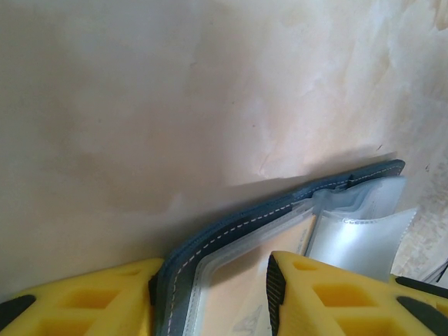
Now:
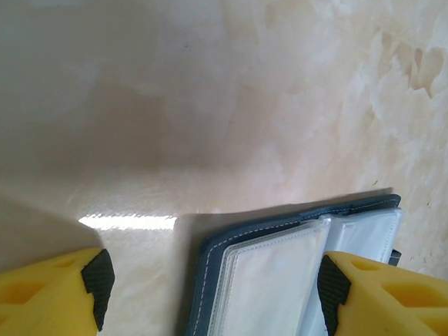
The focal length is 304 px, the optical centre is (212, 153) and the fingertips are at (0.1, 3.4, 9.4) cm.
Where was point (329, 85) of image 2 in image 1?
[340, 15]
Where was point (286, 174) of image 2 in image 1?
[275, 141]
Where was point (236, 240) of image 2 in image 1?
[214, 246]
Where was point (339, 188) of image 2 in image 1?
[339, 155]
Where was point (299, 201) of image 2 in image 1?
[291, 174]
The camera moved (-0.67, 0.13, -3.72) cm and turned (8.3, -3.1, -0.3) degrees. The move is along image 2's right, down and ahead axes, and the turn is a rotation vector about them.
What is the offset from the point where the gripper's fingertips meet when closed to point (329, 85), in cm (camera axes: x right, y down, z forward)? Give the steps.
In image 1: (340, 15)
Lens distortion: small
Without the rotation = (340, 15) rotated by (-8.3, 3.1, 0.3) degrees = (353, 63)
Parallax in x = 353 − 329 = 24 px
Pixels from centre = 353 − 212 = 141 px
Depth = (focal length × move right − pixels from centre × move ahead) ÷ parallax = (304 × (-0.67) − 141 × (-3.72)) ÷ 24 = (-203.68 − (-524.52)) ÷ 24 = 320.84 ÷ 24 = 13.4 cm
Right of the camera = (x − centre x) × depth ÷ focal length = (329 − 212) × 13.4 ÷ 304 = 5.2 cm
Down from the camera = (y − centre y) × depth ÷ focal length = (85 − 153) × 13.4 ÷ 304 = -3.0 cm
Offset = (right, down, depth) − fingertips = (5.2, -3.0, 13.4) − (0.1, 3.4, 9.4) = (5.1, -6.4, 4.0) cm
Would closing now pinch that exact spot? no
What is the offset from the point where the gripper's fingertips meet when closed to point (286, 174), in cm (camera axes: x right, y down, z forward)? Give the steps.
In image 1: (275, 141)
Lens distortion: small
Without the rotation = (275, 141) rotated by (-8.3, 3.1, 0.3) degrees = (293, 186)
Parallax in y = 186 − 174 = 12 px
Pixels from centre = 186 − 153 = 33 px
Depth = (focal length × move down − pixels from centre × move ahead) ÷ parallax = (304 × 0.13 − 33 × (-3.72)) ÷ 12 = (39.52 − (-122.76)) ÷ 12 = 162.28 ÷ 12 = 13.5 cm
Right of the camera = (x − centre x) × depth ÷ focal length = (286 − 212) × 13.5 ÷ 304 = 3.3 cm
Down from the camera = (y − centre y) × depth ÷ focal length = (174 − 153) × 13.5 ÷ 304 = 0.9 cm
Offset = (right, down, depth) − fingertips = (3.3, 0.9, 13.5) − (0.1, 3.4, 9.4) = (3.2, -2.5, 4.1) cm
Would closing now pinch that exact spot? no
